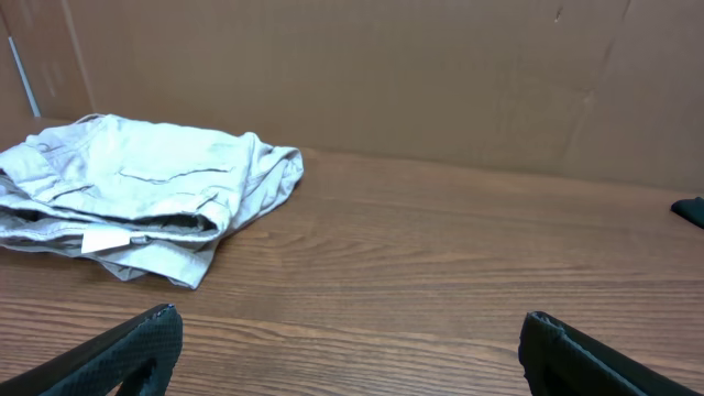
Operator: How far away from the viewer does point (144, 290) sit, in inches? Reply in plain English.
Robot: The z-distance from the camera to point (144, 290) is 12.2 inches.
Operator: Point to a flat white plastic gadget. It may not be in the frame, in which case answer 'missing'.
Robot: missing
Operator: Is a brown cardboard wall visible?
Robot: Yes.
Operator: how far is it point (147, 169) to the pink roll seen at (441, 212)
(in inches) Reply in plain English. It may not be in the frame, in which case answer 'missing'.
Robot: missing
